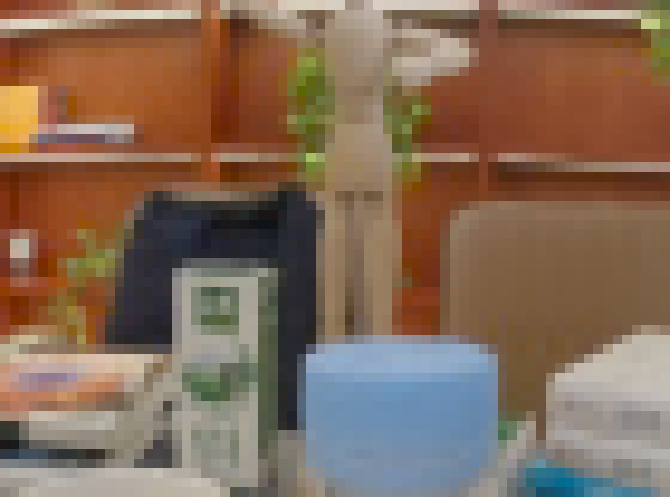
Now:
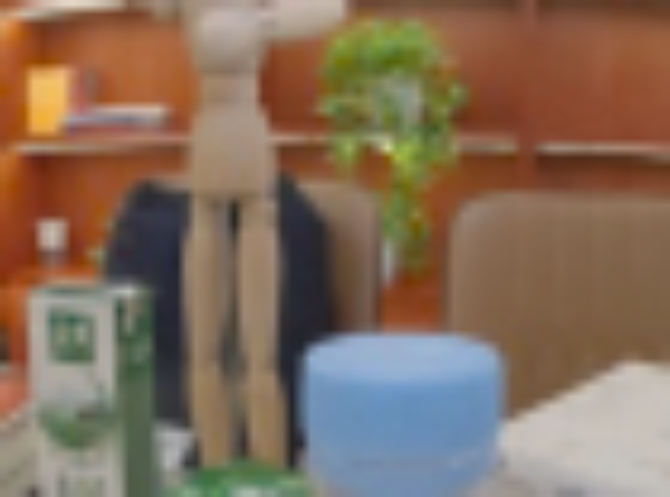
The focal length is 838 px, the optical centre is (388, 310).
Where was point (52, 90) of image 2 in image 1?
[23, 107]
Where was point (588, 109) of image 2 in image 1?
[543, 125]
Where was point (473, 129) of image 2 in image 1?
[433, 143]
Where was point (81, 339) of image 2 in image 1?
[224, 309]
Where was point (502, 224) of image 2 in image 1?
[491, 229]
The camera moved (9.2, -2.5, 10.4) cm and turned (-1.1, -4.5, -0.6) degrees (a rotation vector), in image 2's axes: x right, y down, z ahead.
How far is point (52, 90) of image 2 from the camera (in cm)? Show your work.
Match in image 1: (23, 107)
Lens distortion: too large to triangulate
Estimated depth ~ 238.3 cm
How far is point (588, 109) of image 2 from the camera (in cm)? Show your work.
Match in image 1: (543, 125)
Lens distortion: too large to triangulate
Estimated depth ~ 225.0 cm
